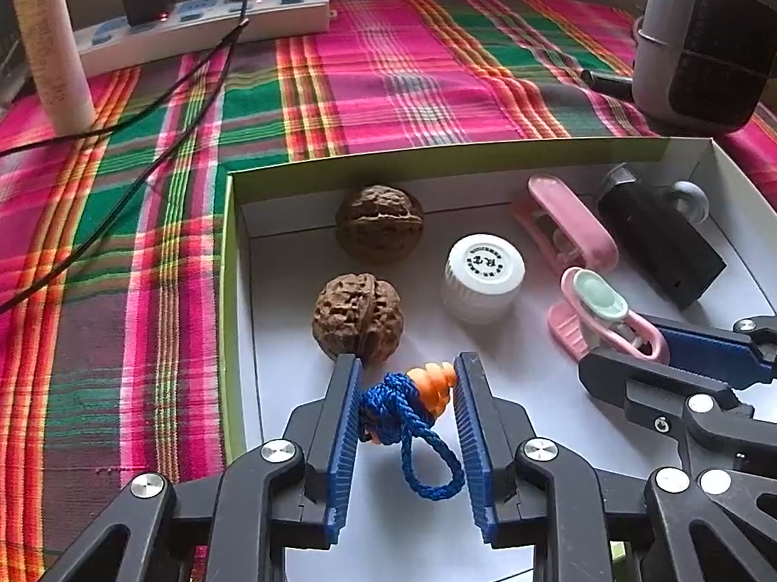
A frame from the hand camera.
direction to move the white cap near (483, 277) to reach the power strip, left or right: left
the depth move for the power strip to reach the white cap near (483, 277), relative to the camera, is closer
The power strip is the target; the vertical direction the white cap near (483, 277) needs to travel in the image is up.
